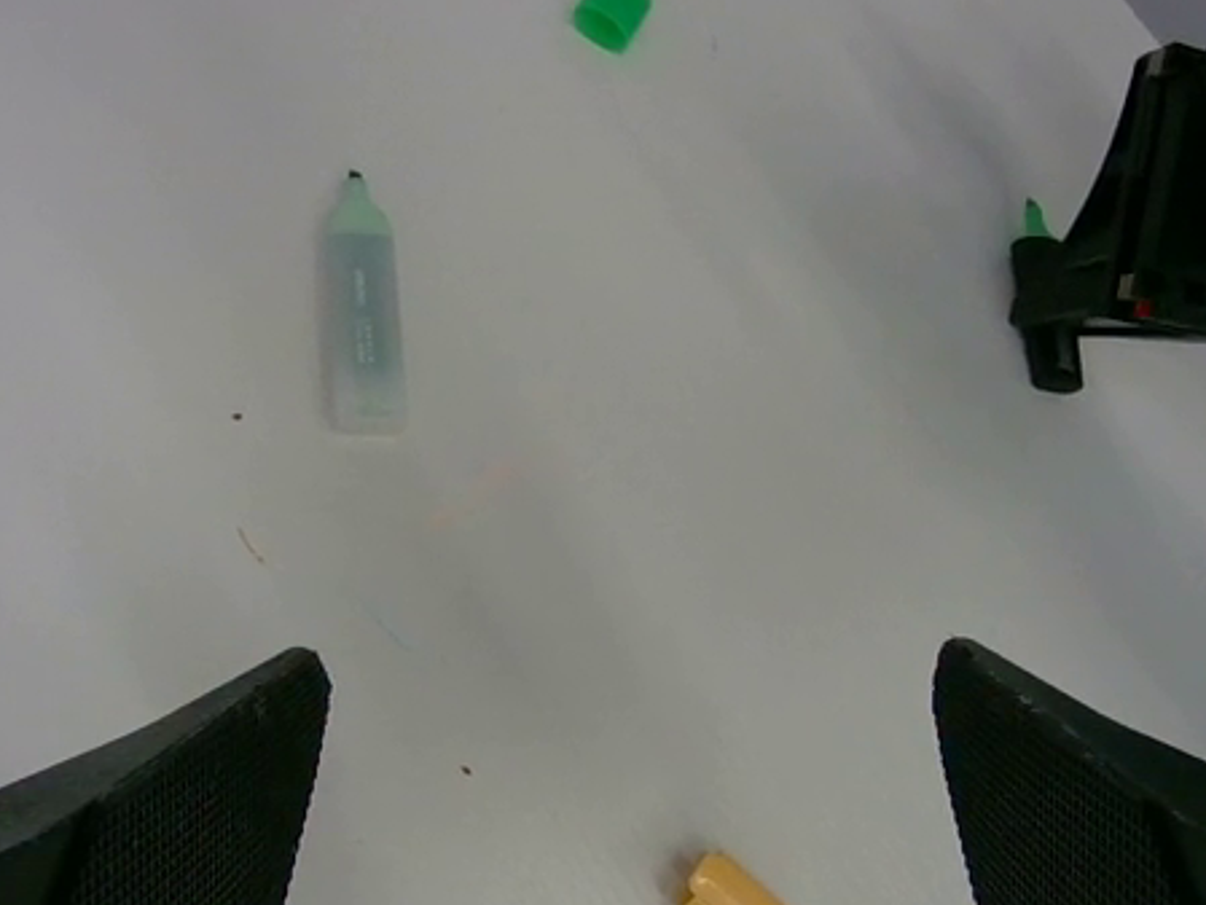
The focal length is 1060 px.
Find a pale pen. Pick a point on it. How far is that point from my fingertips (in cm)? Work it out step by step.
Where the fingertips would meet: at (621, 667), depth ≈ 14.9 cm
Pale pen: at (363, 307), depth ≈ 36.6 cm
Ahead = object depth - fingertip depth = 36.6 - 14.9 = 21.7 cm
Right of the fingertips ≈ -9.2 cm
Down from the fingertips ≈ -9.8 cm
Total distance = √(ahead² + right² + down²) = √(21.7² + (-9.2)² + (-9.8)²) = 25.5 cm
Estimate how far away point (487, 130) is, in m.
0.418
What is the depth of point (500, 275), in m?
0.396
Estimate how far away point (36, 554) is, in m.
0.309
